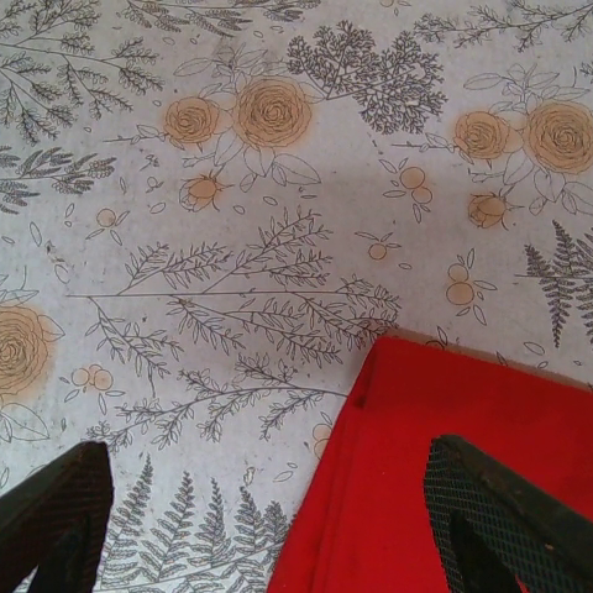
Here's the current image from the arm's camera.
claw tip to the floral cloth at (155,216) distance = 0.16 meters.
the red cloth at (361,536) ahead of fingertips along the approach axis = 0.05 meters.
required lateral move for the red cloth at (361,536) = Right.
